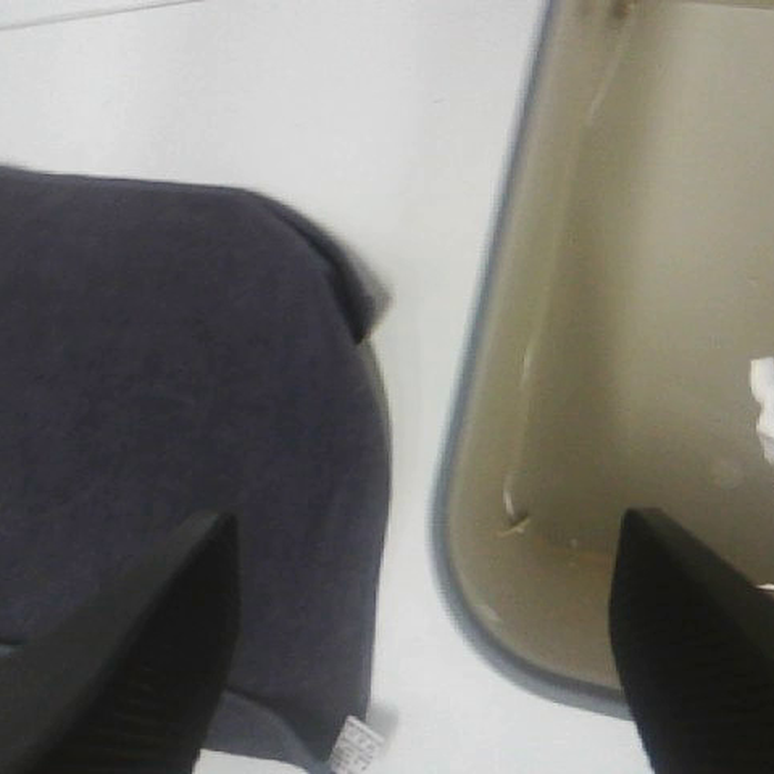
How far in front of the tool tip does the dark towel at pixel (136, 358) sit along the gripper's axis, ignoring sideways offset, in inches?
13.7 in

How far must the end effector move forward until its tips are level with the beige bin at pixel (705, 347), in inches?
11.7 in

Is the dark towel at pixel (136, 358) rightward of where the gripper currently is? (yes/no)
no

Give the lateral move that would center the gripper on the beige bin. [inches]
6.1 in right

